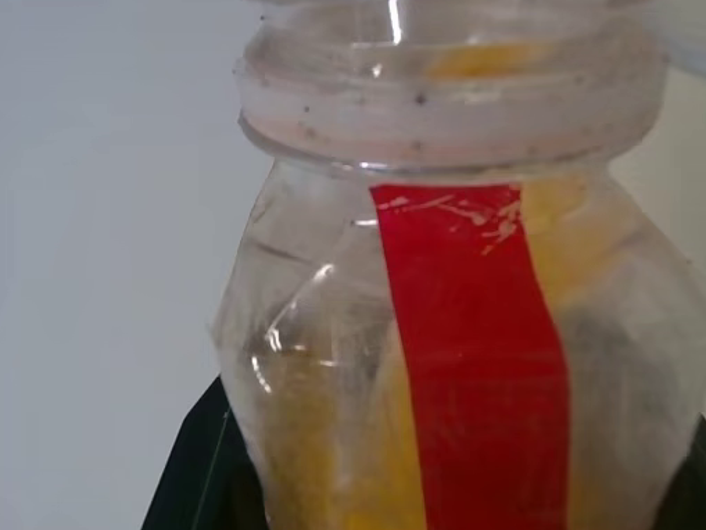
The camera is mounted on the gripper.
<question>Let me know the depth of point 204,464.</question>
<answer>About 6.5cm.</answer>
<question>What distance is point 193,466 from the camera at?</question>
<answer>About 6.5cm.</answer>
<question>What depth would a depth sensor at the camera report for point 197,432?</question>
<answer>About 7.0cm.</answer>
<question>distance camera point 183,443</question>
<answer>About 6.9cm.</answer>
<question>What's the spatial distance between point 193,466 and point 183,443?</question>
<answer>About 0.5cm.</answer>
